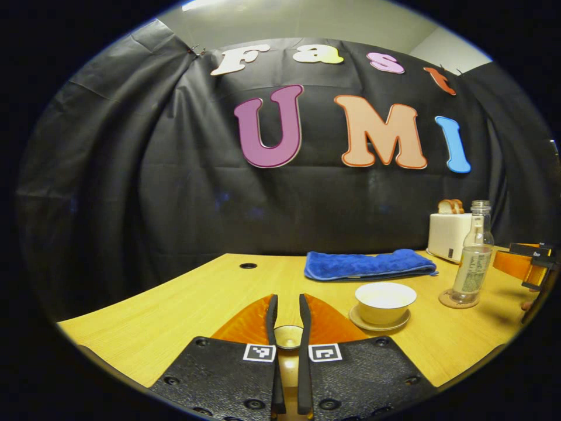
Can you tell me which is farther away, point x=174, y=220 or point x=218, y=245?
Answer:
Point x=218, y=245 lies farther out.
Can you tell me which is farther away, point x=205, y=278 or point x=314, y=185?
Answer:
Point x=314, y=185 lies farther out.
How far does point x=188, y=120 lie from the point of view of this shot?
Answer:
Roughly 593 mm from the viewpoint.
